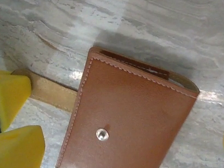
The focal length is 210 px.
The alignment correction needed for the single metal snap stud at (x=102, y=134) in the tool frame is 21 mm left and 37 mm down.
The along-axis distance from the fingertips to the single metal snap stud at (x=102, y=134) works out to 36 mm.
